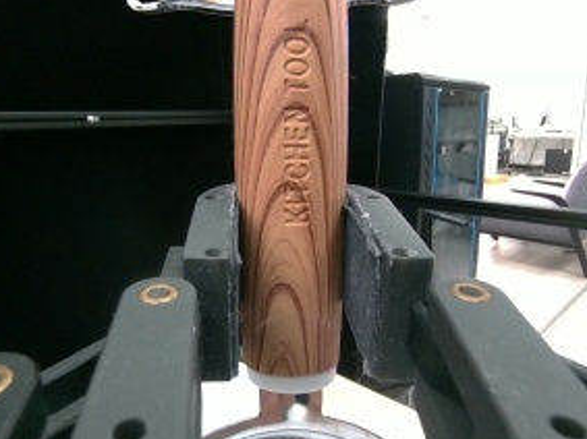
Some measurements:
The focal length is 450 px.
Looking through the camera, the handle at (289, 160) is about 0.3 feet away.
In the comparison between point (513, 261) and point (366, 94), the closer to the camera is point (366, 94).
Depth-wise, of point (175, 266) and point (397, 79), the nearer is point (175, 266).
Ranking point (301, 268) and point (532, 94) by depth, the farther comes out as point (532, 94).
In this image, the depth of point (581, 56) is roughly 13.8 feet.
